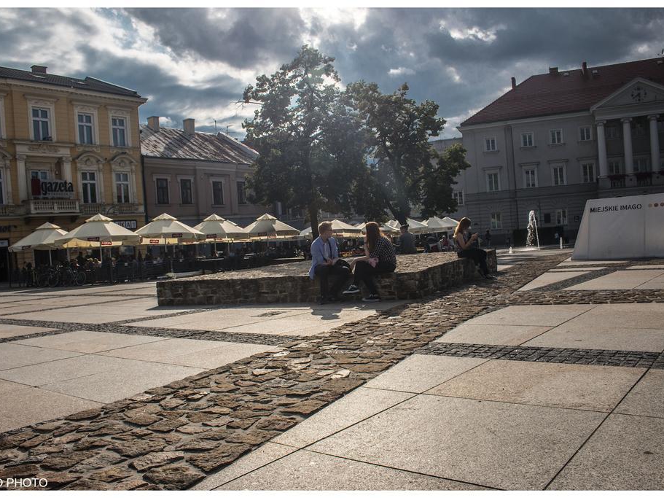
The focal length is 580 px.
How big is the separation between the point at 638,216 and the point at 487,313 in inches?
489

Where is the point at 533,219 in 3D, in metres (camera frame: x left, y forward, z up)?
(-17.26, 49.90, 2.50)

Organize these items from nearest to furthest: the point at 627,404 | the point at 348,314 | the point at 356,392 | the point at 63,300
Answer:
1. the point at 627,404
2. the point at 356,392
3. the point at 348,314
4. the point at 63,300

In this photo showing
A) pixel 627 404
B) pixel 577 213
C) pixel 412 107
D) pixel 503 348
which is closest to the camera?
pixel 627 404

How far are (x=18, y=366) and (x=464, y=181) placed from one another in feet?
182

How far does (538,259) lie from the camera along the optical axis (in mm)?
23196

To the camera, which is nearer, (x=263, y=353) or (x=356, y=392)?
(x=356, y=392)

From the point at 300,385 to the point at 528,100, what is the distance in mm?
58242

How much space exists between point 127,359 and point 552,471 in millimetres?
4986

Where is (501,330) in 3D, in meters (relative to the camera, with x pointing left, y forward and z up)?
(-2.03, 6.97, -0.98)

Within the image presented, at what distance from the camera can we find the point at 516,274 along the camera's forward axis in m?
15.5

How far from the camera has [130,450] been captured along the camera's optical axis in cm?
373

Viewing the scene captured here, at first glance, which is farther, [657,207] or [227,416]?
[657,207]

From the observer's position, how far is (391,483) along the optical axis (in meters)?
3.04

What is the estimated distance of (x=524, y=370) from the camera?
4996 millimetres

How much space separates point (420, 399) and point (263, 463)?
149 cm

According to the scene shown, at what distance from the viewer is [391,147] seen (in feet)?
121

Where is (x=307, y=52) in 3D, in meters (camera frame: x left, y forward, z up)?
(1.06, 25.33, 8.59)

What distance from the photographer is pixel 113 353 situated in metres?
7.00

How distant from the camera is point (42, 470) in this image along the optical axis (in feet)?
11.4

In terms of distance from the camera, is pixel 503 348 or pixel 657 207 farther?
pixel 657 207

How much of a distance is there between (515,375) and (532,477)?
1.98 m

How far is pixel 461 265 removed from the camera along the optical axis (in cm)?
1360
